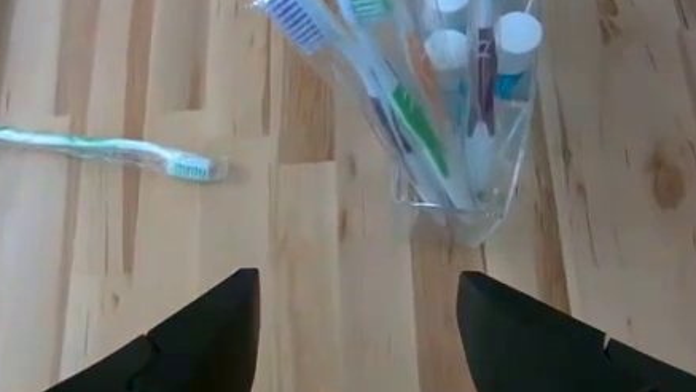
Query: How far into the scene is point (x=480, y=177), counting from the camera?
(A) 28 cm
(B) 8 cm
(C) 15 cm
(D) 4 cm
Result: A
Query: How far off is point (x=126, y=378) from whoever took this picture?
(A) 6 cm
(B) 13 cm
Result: A
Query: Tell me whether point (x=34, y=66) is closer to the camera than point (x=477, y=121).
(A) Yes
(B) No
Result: B
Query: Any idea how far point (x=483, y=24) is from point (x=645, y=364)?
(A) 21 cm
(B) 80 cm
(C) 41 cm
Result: A
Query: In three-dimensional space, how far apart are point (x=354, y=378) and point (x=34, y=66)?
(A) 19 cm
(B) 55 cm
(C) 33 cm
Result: C
